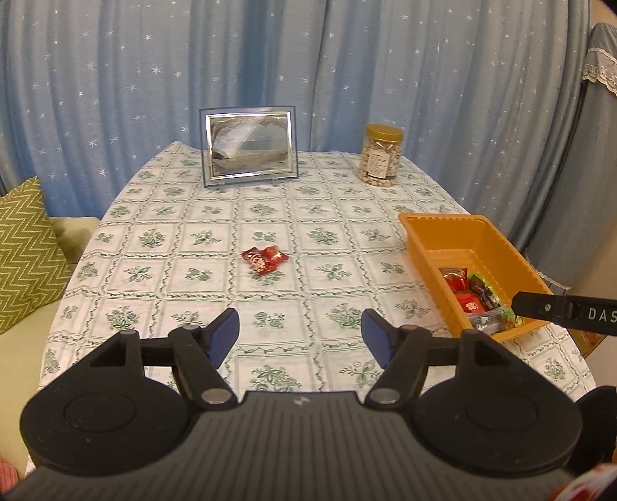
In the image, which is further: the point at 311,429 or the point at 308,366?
the point at 308,366

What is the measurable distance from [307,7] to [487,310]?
806mm

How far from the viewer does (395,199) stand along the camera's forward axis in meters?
0.632

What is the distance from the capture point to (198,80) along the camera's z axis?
0.714 m

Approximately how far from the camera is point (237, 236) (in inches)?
18.89

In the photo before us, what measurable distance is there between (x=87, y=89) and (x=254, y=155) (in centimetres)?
62.4

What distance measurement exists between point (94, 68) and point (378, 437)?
1.008m

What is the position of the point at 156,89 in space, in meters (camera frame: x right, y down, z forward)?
(-0.430, -0.461, 0.693)

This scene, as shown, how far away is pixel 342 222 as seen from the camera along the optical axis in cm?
53.8

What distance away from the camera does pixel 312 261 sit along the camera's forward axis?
0.449m

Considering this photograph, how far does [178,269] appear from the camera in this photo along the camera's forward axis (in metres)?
0.408

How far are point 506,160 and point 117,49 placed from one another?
1.595m

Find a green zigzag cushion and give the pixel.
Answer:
(24, 246)

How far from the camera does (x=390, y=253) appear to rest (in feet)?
1.566

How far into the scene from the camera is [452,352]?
82mm

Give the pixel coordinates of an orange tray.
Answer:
(424, 246)

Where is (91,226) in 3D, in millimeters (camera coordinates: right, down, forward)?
(-699, -59, 780)

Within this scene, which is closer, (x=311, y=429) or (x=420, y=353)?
(x=311, y=429)

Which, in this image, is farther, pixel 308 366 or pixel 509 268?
pixel 509 268
